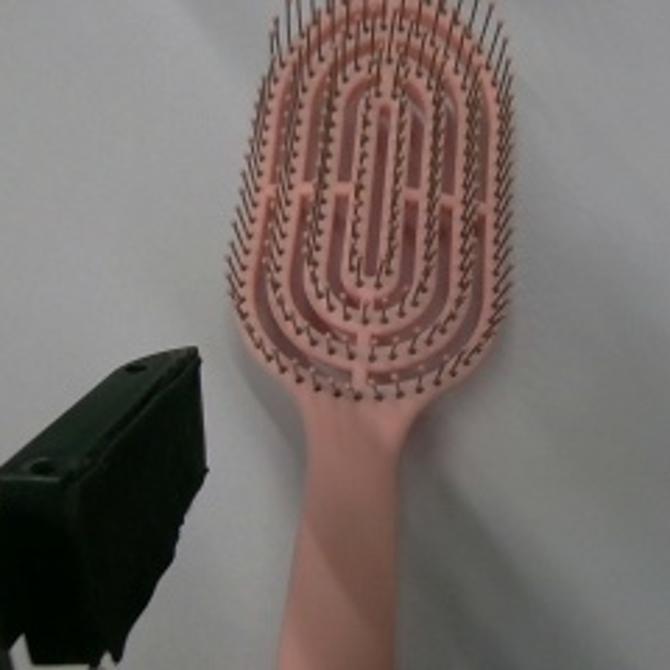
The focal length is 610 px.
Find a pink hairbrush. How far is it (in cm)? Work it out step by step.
Pixel: (369, 269)
Opposite edges: (244, 335), (492, 335)
Size in the image = 492 - 244 = 248 px
Physical size ≈ 6.2 cm
Depth = focal length × physical size / size in the image = 610 × 6.2 / 248 = 15.2 cm
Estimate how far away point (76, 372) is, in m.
0.159
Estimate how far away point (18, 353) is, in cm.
16.0
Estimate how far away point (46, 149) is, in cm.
17.7
